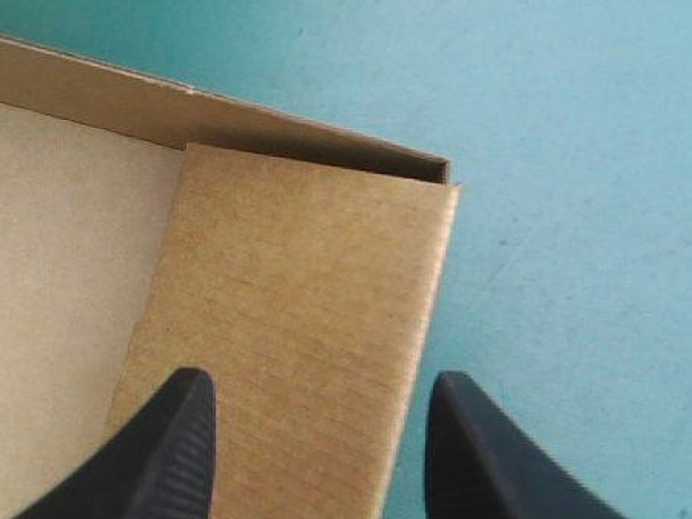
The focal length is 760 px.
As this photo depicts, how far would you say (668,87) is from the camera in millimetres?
292

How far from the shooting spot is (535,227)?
29.3 centimetres

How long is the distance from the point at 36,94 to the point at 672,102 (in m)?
0.23

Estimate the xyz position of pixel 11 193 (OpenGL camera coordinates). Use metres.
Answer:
(-0.130, 0.026, -0.291)

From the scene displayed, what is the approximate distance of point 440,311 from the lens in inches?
11.55

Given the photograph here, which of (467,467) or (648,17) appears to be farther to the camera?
(648,17)

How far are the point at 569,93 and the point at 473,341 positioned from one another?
10.1cm

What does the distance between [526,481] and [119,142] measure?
9.41 inches

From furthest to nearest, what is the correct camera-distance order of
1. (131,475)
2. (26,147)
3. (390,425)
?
1. (26,147)
2. (390,425)
3. (131,475)

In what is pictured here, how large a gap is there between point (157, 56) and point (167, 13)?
0.058 feet

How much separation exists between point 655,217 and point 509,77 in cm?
7.6

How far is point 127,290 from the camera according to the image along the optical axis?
0.956ft

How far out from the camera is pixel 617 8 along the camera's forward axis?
0.958ft

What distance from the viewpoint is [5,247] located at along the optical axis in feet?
0.96

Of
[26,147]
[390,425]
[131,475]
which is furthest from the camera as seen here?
[26,147]

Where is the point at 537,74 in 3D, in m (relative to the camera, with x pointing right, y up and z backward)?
(0.073, 0.071, -0.292)

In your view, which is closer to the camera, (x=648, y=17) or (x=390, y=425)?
(x=390, y=425)

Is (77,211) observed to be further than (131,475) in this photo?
Yes

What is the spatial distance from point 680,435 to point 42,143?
0.26 meters

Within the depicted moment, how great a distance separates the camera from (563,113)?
0.29 metres

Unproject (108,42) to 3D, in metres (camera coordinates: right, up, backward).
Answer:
(-0.094, 0.086, -0.295)

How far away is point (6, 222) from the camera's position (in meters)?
0.29

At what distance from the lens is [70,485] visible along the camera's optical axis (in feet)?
0.28
